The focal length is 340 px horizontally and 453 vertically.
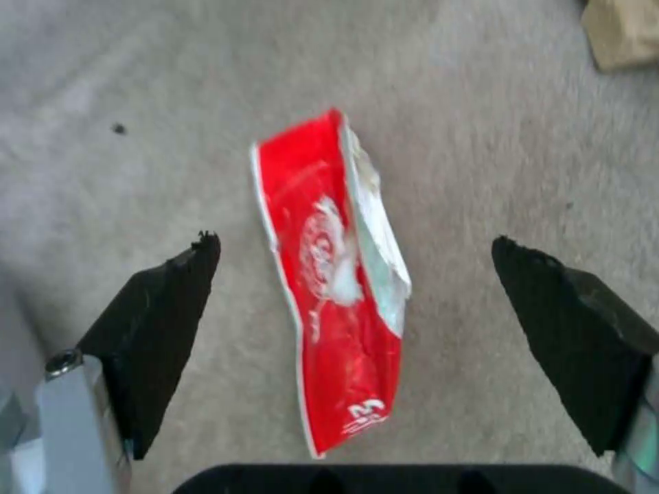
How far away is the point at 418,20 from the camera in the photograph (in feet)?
0.972

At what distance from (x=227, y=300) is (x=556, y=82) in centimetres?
33.3

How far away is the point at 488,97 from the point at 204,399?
321mm

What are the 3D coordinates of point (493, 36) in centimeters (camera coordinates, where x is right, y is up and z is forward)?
(15.4, 15.0, 31.1)

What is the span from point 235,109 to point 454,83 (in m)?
0.199

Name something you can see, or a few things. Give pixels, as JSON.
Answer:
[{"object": "flat red snack packet", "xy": [333, 274]}]

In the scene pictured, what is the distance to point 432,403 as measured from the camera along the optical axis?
285mm

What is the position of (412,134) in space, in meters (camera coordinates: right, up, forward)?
(0.075, 0.078, 0.305)

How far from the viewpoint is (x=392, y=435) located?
28.5 centimetres

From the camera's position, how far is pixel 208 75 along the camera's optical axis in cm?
28.8

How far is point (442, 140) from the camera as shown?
31.1 centimetres

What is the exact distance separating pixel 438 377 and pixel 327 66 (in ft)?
0.730

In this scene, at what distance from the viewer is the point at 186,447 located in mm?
248

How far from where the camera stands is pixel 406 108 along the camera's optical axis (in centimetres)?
30.0

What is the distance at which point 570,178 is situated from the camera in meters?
0.301
